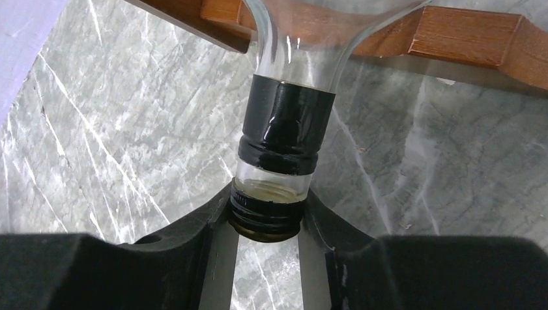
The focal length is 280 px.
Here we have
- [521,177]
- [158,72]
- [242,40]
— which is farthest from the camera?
[158,72]

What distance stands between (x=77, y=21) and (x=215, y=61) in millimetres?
157

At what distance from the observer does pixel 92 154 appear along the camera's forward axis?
0.24 meters

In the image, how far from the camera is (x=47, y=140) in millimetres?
270

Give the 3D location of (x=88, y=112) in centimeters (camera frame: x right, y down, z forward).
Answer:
(-15.7, -3.6, 24.0)

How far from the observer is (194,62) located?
18.5cm

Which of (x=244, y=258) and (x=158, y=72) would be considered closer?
(x=244, y=258)

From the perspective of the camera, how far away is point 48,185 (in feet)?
0.90

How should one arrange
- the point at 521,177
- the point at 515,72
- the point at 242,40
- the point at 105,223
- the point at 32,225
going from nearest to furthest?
the point at 515,72 < the point at 521,177 < the point at 242,40 < the point at 105,223 < the point at 32,225

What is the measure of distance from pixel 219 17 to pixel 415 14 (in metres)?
0.08

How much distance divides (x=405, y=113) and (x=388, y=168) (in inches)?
1.05

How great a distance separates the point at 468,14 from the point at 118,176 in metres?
0.24

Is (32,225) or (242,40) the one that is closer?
(242,40)

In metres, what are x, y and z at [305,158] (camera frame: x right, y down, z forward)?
(0.012, 0.001, 0.109)

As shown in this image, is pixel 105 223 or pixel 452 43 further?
pixel 105 223

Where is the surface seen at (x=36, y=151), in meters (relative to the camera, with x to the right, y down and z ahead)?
(-0.235, -0.004, 0.281)

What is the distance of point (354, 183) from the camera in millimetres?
141

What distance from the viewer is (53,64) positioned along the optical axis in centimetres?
26.2

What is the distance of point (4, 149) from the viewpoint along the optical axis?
31.0cm

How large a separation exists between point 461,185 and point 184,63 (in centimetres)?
17.3

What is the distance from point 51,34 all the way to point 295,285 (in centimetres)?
30.3

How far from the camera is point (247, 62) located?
0.547 feet

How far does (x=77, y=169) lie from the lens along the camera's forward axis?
0.25 metres
